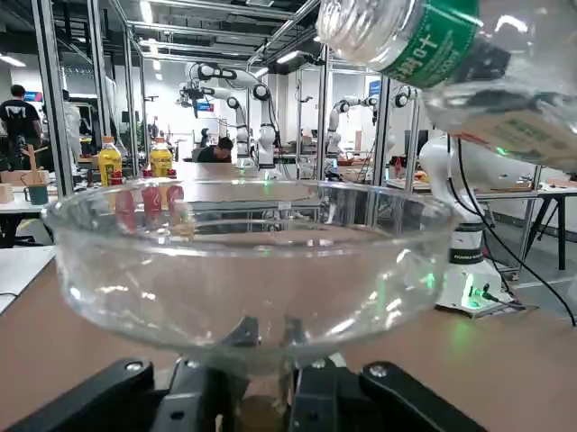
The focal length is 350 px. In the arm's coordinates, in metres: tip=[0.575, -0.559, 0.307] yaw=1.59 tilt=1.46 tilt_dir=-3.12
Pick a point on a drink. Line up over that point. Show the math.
Drink: pixel (424, 45)
Spot straight below the gripper: below the picture
Offset right in the picture ≈ 0.105 m
Offset up in the picture ≈ 0.151 m
Picture right, in the arm's axes = (cos(yaw), sin(yaw)) = (cos(1.59), sin(1.59)) = (-0.019, 1.000)
Picture up, in the arm's axes = (-sin(yaw), cos(yaw)) = (-1.000, -0.019)
Move = offset right × picture right + offset up × picture up = 0.105 × (-0.019, 1.000) + 0.151 × (-1.000, -0.019) = (-0.153, 0.102) m
New position = tip + move = (0.575, -0.559) + (-0.153, 0.102) = (0.422, -0.457) m
Distance to move = √((-0.153)² + 0.102²) = 0.184 m
Lined up to begin with (within 0.02 m)? 0.184 ≥ 0.02, so no
